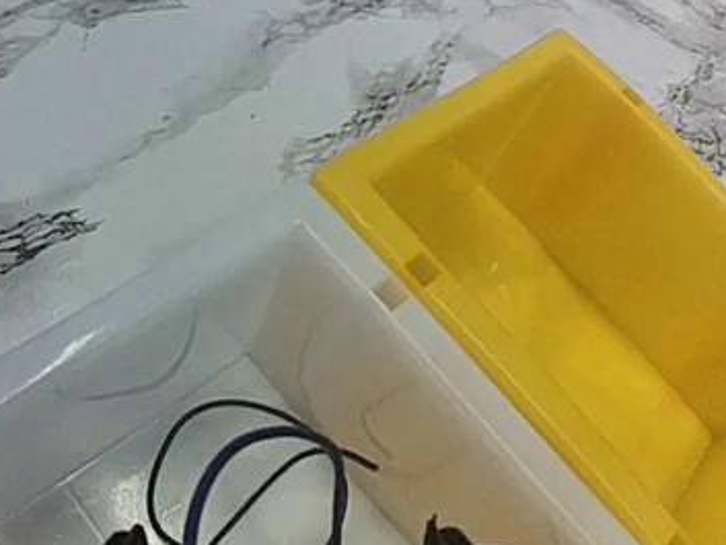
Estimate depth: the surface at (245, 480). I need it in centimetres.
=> It's roughly 19.7 centimetres from the lens.
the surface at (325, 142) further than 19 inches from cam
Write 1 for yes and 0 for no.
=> 0
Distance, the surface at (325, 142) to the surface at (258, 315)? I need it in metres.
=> It's about 0.104 metres.
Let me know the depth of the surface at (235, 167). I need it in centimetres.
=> About 25.2 centimetres from the camera.
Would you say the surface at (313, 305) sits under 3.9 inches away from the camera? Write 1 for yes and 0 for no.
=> 0
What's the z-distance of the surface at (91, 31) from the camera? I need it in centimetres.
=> 26.4 centimetres or so.
